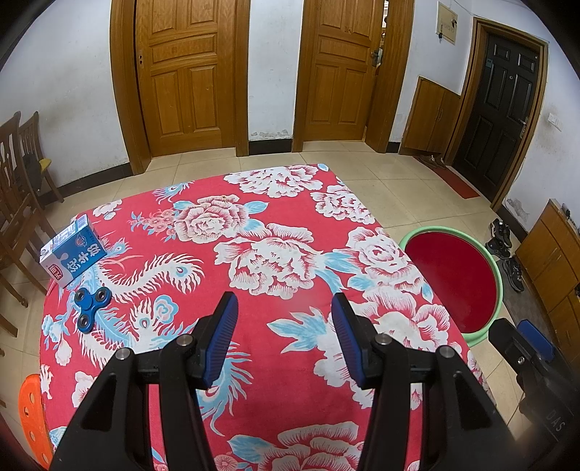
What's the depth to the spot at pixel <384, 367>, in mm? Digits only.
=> 61
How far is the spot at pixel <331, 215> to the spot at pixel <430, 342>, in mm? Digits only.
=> 237
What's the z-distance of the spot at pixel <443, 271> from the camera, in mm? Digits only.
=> 426
